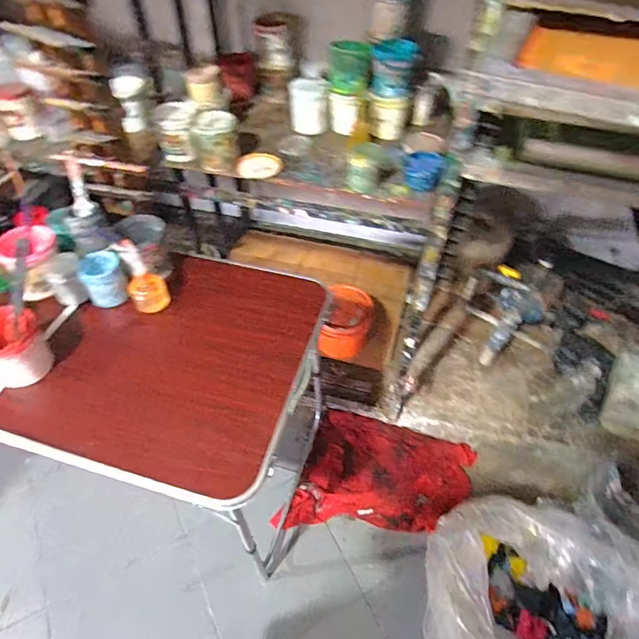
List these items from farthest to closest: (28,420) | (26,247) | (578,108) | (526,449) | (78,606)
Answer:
(526,449) > (78,606) > (26,247) > (28,420) > (578,108)

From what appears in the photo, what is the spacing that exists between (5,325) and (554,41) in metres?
1.08

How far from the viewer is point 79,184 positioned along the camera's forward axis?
114.1 cm

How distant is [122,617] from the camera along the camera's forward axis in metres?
1.27

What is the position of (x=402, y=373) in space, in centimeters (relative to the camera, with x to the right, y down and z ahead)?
(25.2, 16.5, 138.2)

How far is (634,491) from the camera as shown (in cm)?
134.4

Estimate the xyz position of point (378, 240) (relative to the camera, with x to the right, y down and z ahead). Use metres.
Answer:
(0.261, -0.348, 2.001)

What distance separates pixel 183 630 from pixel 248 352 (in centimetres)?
80.3

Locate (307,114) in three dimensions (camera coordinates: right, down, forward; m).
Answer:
(-0.040, -0.677, 1.501)

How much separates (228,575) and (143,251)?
96.2 centimetres

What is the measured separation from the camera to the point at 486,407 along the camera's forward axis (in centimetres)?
157.6

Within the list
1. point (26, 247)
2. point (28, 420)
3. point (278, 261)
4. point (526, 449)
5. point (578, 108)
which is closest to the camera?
point (578, 108)

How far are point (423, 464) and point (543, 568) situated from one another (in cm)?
50.7

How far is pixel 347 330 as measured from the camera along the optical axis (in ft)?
5.13

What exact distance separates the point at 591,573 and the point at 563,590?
0.249ft

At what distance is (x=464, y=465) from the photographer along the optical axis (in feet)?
5.15

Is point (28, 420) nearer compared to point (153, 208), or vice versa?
point (28, 420)

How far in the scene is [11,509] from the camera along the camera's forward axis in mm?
1475

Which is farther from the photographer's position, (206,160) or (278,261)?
(278,261)

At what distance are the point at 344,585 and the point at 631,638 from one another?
72.6 cm

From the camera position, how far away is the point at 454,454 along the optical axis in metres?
1.53

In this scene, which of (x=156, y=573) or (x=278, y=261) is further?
(x=278, y=261)

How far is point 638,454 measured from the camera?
4.404 feet
